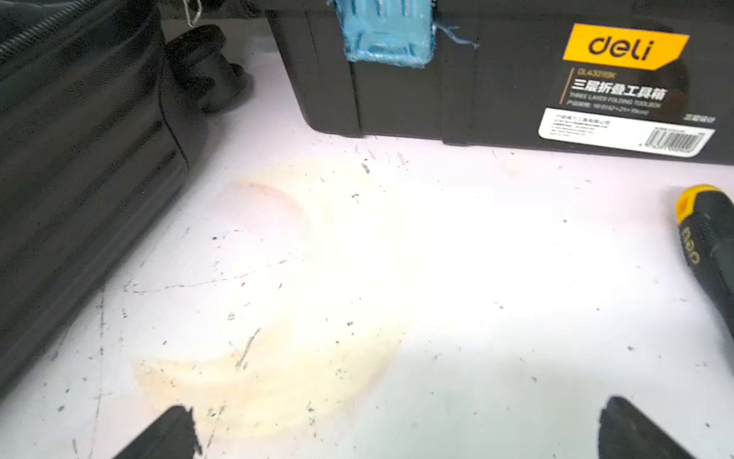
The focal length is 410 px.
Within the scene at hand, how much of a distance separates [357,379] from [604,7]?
18.4 centimetres

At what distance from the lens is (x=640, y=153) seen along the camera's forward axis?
0.736 ft

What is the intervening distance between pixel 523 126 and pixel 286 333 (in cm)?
16.4

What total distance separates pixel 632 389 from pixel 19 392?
0.877 feet

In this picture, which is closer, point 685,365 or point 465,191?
point 685,365

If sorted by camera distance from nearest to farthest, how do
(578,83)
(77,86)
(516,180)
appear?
(77,86), (578,83), (516,180)

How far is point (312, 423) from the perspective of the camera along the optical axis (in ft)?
0.585

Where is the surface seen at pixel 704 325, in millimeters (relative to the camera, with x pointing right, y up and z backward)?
(147, -39, -176)

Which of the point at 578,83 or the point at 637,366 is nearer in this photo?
the point at 637,366

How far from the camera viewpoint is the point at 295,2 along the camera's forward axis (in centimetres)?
19.4

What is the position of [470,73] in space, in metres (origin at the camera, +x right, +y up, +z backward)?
(0.054, 0.076, -0.206)

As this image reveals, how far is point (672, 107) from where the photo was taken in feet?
0.642

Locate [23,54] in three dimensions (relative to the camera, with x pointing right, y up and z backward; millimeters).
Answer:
(-117, 56, -144)

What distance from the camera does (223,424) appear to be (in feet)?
0.600

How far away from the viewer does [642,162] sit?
0.754ft

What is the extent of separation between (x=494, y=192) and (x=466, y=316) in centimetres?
7.4

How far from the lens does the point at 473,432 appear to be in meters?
0.167

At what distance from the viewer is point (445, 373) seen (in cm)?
18.1

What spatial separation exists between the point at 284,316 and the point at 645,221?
19.1 cm

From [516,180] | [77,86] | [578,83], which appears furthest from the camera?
[516,180]

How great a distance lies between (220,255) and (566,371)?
17.9 cm

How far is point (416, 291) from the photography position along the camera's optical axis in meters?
0.205
